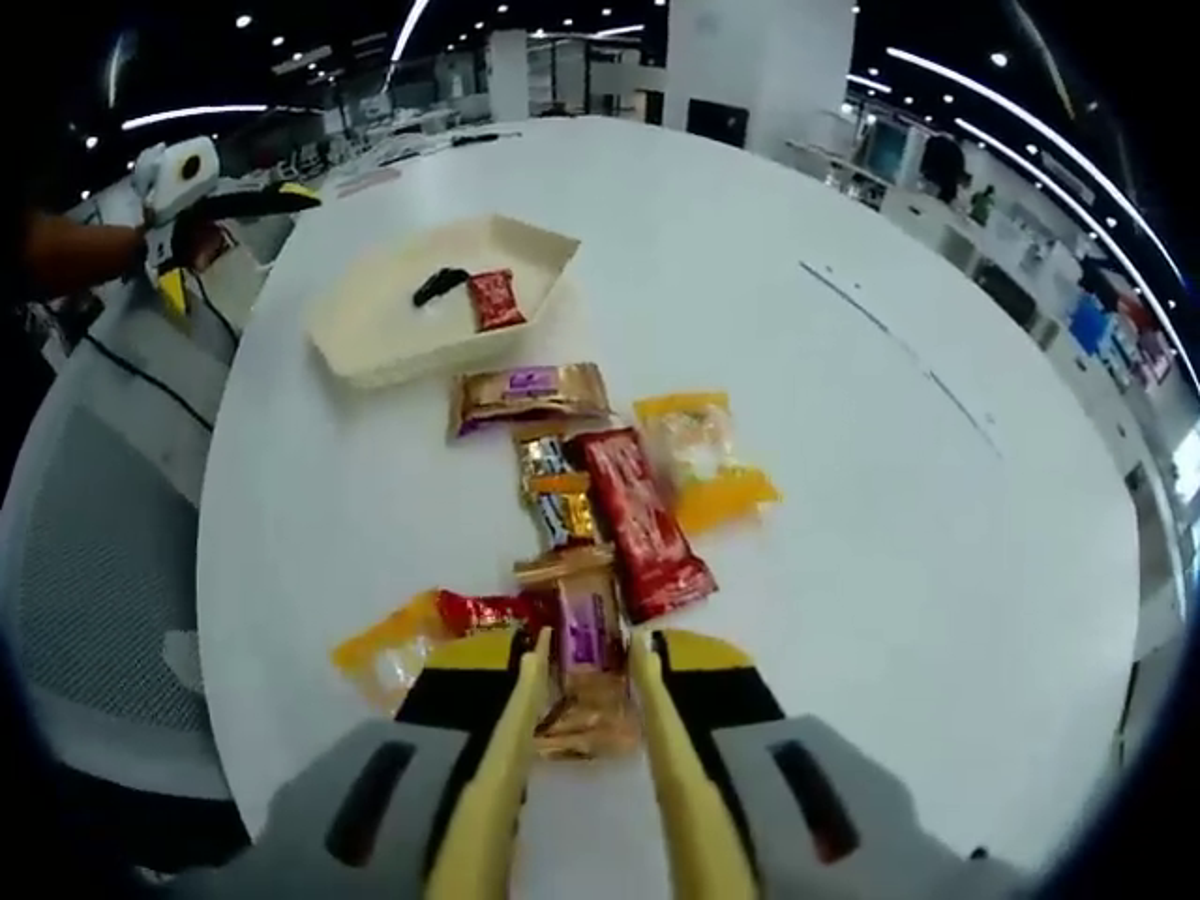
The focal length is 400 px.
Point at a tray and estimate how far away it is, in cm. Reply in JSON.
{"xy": [377, 342], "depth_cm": 24.2}
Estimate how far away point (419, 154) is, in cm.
75.1
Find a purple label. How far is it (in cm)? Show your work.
Position in the image: (535, 379)
Opposite edges: (509, 384), (558, 378)
Size in the image = sqrt((558 - 509)**2 + (384 - 378)**2) = 49 px
Actual size ~ 2.5 cm
Distance from the camera = focal length * actual size / size in the image = 400 * 2.5 / 49 = 20.4 cm
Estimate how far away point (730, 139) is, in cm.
186.9
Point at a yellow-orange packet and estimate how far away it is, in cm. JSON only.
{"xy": [719, 488], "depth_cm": 16.5}
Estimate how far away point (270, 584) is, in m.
0.15
